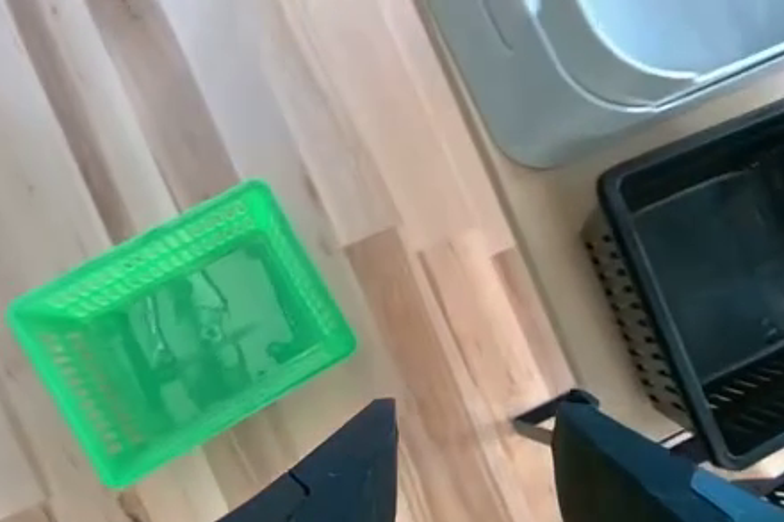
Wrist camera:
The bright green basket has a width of 152 mm.
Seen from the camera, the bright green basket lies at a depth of 367 mm.
